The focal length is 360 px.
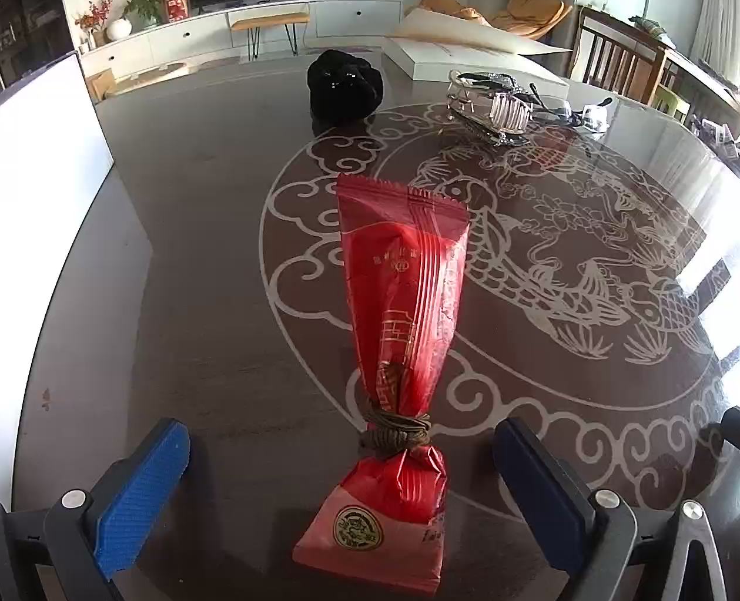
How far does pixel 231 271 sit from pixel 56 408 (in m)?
0.101

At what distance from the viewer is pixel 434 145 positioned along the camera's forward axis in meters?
0.229

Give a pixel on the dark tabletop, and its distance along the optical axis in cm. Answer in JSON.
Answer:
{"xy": [207, 286], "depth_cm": 14.5}

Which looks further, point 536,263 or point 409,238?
point 536,263

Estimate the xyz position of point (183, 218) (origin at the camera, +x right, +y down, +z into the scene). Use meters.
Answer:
(-0.099, -0.046, 0.173)

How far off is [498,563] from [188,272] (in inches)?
6.63

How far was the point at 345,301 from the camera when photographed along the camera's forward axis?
144mm

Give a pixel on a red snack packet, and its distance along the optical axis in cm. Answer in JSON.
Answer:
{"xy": [399, 345], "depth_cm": 8.8}

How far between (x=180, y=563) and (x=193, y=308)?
3.92 inches

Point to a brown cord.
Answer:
(398,430)

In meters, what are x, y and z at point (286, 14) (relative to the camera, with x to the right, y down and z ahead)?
(-0.490, -1.895, 1.790)

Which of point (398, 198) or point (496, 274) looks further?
point (496, 274)

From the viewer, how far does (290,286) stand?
148 mm

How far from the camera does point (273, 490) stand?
99 millimetres

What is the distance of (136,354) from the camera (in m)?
0.123

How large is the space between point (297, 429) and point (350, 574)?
0.165 ft

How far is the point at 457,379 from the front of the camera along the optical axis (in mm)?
127

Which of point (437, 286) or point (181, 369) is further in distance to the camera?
point (181, 369)

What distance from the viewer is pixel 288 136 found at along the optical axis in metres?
0.228

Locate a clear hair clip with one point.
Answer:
[488, 107]

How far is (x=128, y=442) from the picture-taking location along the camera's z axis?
0.101m
